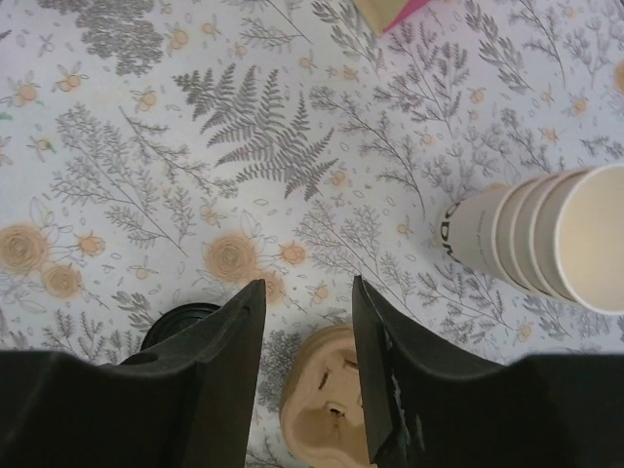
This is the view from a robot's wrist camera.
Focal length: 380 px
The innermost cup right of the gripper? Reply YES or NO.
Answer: YES
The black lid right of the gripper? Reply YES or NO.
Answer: NO
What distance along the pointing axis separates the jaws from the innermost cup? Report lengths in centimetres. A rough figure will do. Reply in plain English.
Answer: The innermost cup is 8 cm ahead.
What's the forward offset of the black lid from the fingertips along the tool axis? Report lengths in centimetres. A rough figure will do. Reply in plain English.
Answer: It's 7 cm.
